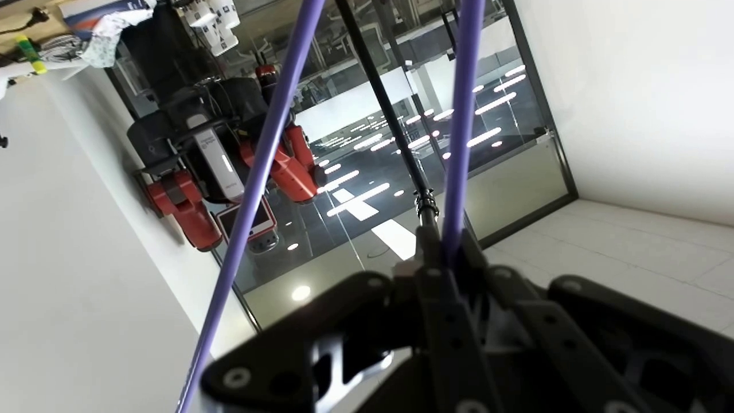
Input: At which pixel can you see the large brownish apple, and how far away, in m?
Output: I can't answer that: there isn't a large brownish apple in the photo.
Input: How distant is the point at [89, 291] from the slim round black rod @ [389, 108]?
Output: I'd say 1.63 metres.
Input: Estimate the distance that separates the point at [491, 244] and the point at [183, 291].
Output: Somewhere around 2.29 metres.
